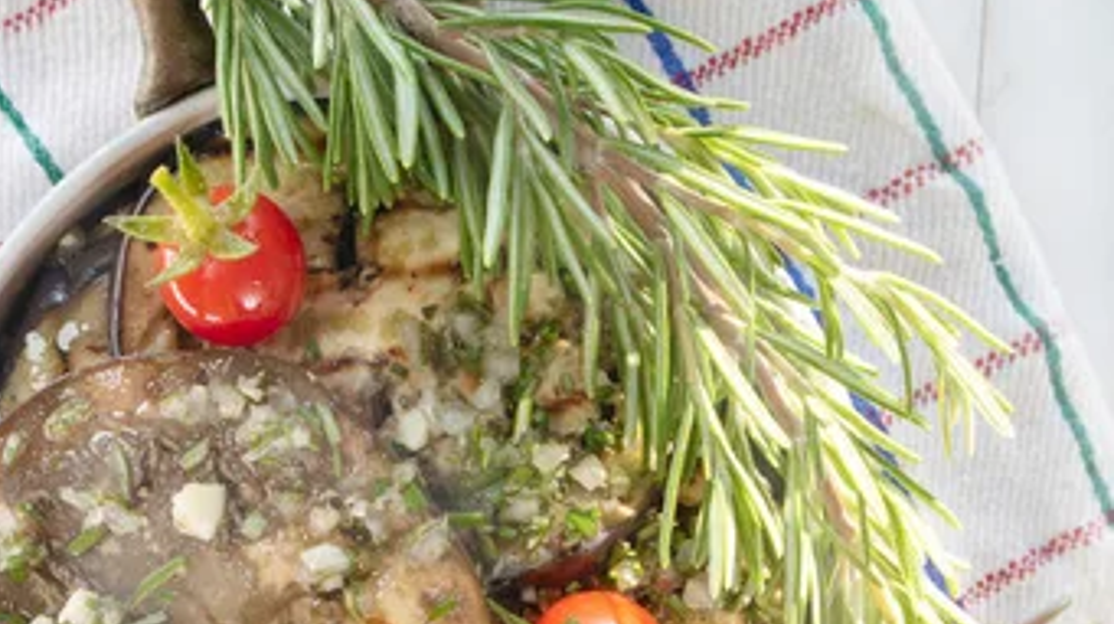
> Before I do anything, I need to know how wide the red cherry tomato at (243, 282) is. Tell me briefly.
The red cherry tomato at (243, 282) is approximately 2.3 cm in width.
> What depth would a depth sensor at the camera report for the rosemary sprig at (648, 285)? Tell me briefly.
The camera sees the rosemary sprig at (648, 285) at a depth of 45.9 cm.
